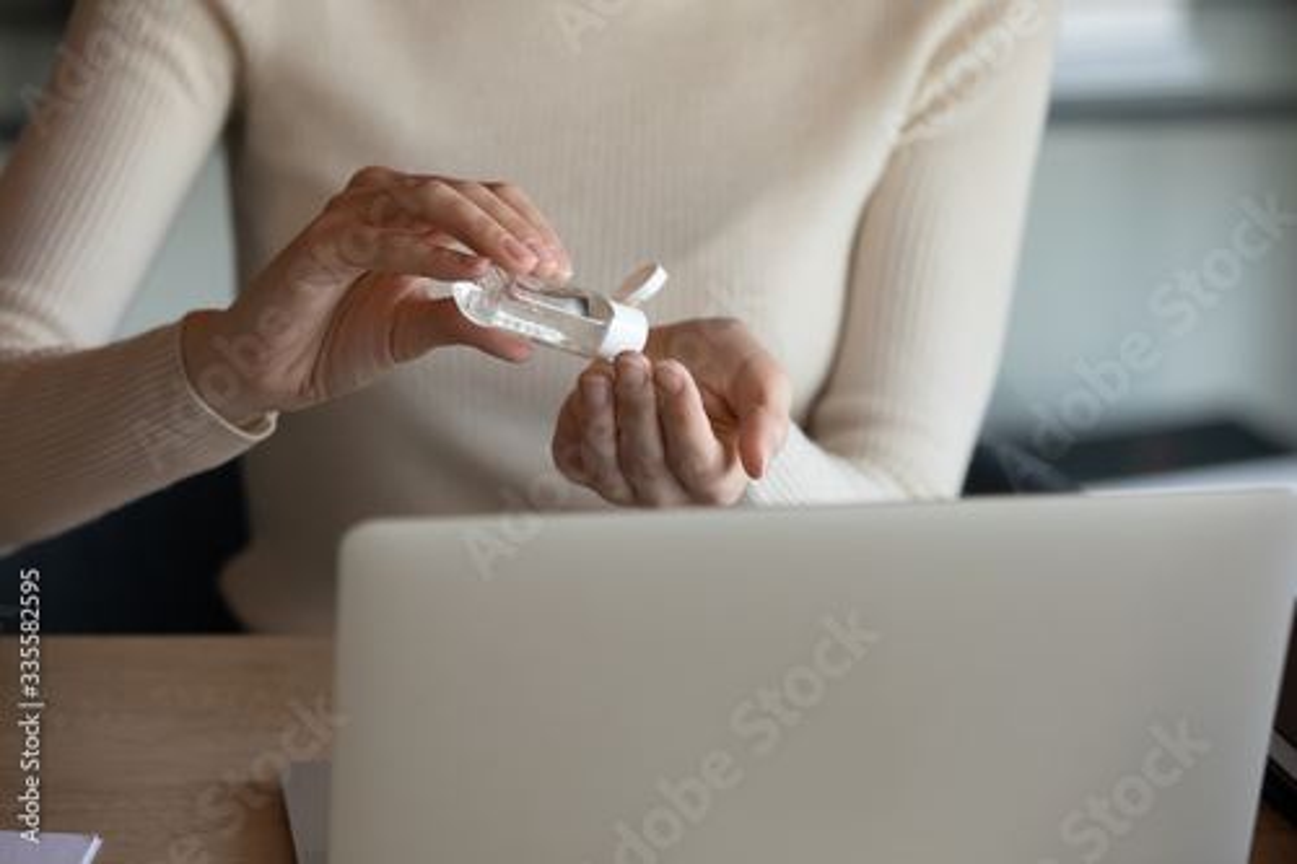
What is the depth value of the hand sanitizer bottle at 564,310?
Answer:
Depth: 93.1 cm.
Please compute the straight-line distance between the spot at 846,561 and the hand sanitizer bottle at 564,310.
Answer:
~25.9 cm
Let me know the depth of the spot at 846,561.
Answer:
It's about 70.8 cm away.
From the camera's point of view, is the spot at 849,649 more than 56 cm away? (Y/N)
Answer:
Y.
